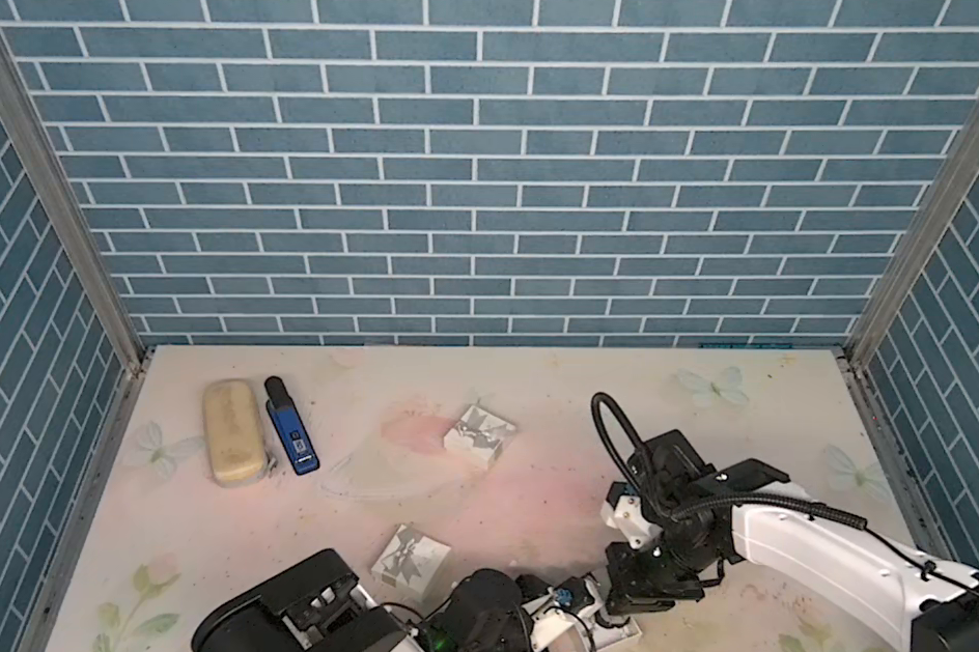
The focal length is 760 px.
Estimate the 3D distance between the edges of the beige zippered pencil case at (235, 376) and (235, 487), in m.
0.179
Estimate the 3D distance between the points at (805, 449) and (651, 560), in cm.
47.4
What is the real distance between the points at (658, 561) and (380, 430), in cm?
50.5
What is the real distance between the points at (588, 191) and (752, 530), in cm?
59.4
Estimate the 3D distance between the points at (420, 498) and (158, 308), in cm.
53.6
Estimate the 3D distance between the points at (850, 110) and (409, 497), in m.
0.758
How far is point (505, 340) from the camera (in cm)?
126.5
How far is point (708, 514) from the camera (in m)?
0.663
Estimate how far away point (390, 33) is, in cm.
88.5
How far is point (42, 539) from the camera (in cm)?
101.9
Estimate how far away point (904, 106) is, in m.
0.958
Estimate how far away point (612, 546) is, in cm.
80.3
